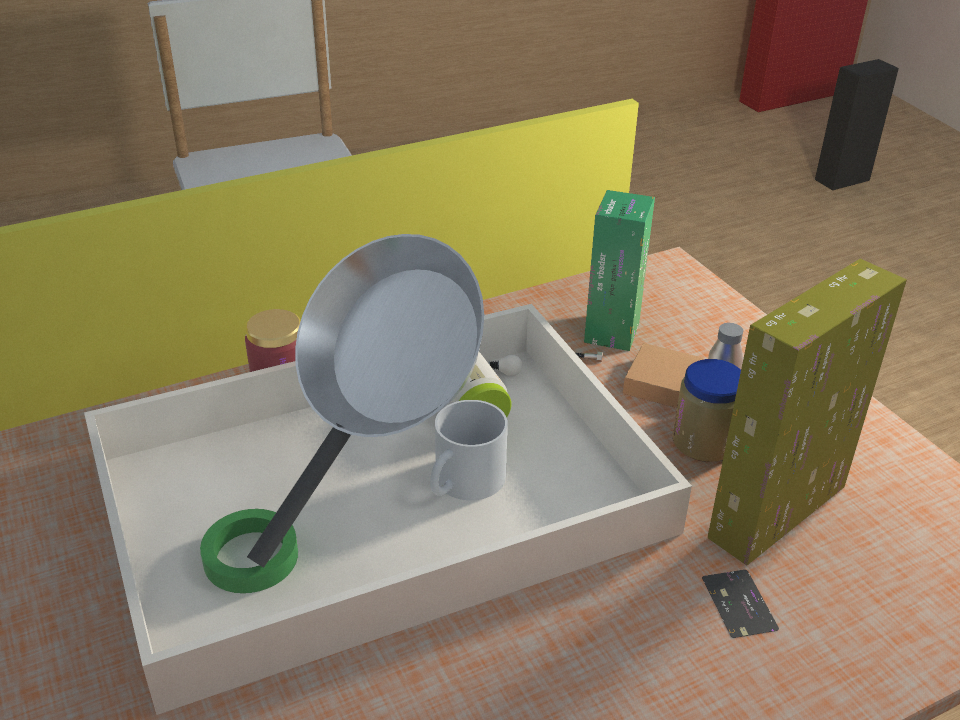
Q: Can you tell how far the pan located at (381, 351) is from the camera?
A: 1.21 m
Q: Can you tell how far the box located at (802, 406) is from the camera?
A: 1.06 m
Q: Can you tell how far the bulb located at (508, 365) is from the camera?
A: 1.42 m
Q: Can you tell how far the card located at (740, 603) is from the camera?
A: 1.13 m
